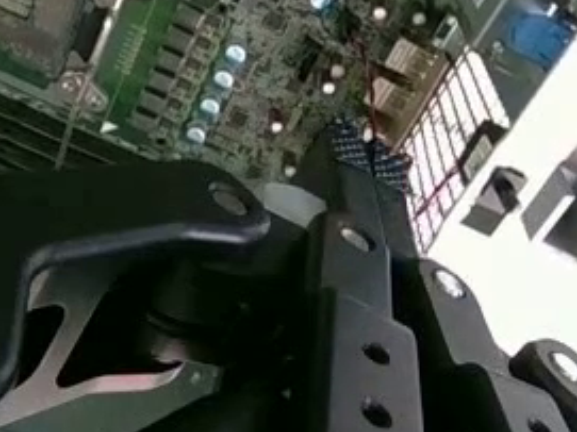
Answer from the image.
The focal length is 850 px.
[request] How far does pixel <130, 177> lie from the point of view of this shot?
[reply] 10.8 cm.
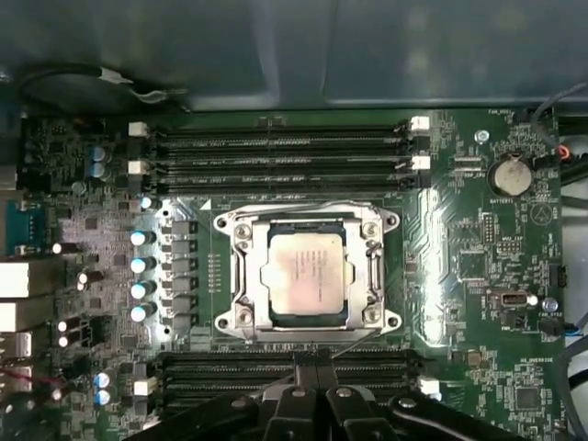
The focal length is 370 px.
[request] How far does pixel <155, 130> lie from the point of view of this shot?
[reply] 19.6 cm.
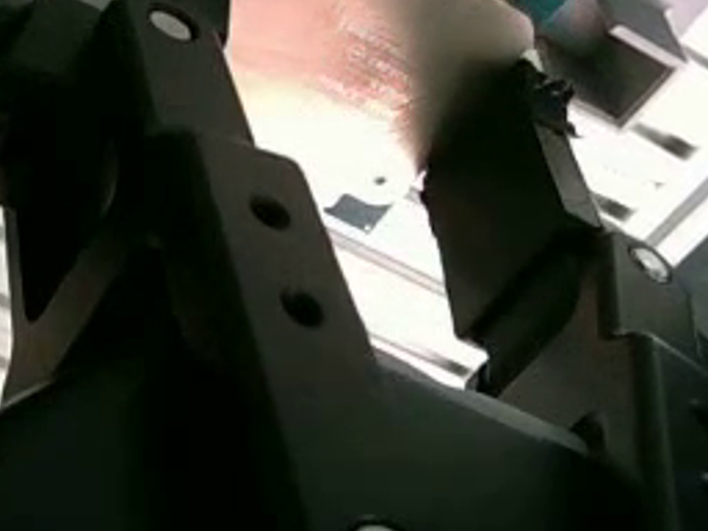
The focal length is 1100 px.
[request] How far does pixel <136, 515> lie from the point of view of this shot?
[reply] 6.8 cm.
